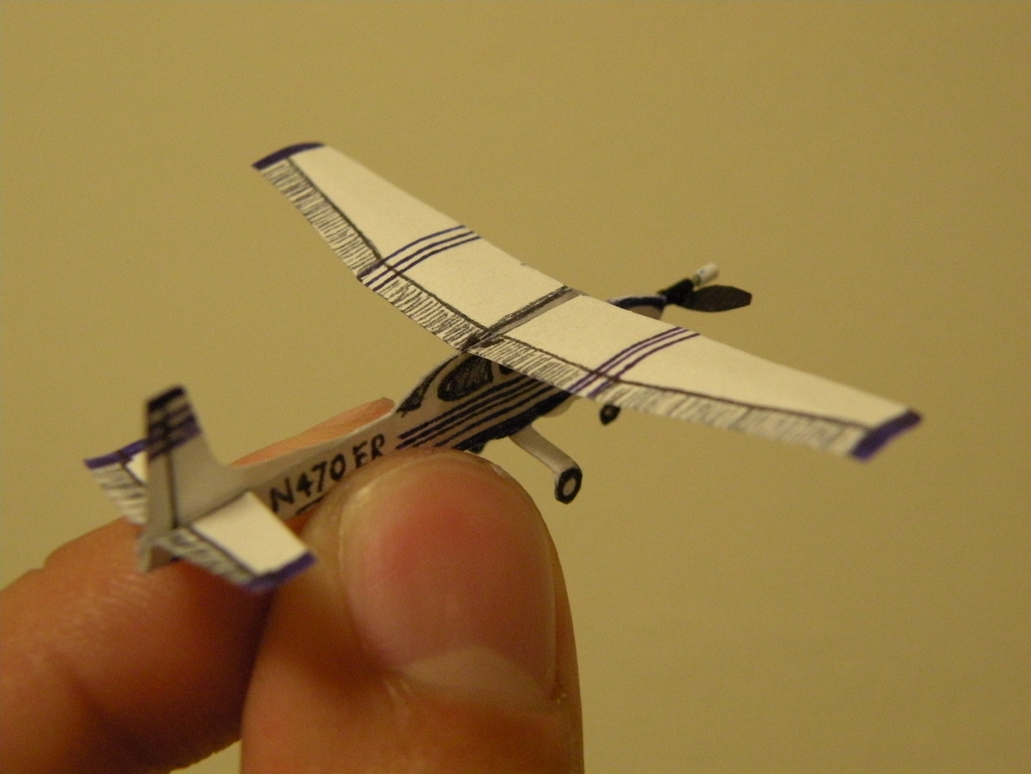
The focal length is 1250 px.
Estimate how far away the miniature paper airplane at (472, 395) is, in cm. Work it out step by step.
Edges: (261, 159), (902, 433)
Real size ≈ 5.6 cm
Size in the image = √((902 - 261)² + (433 - 159)²) = 697 px
Distance from the camera = focal length × real size / size in the image = 1250 × 5.6 / 697 = 10.0 cm
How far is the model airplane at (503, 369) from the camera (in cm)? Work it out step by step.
Edges: (255, 164), (886, 443)
Real size ≈ 5.6 cm
Size in the image = √((886 - 255)² + (443 - 164)²) = 690 px
Distance from the camera = focal length × real size / size in the image = 1250 × 5.6 / 690 = 10.1 cm
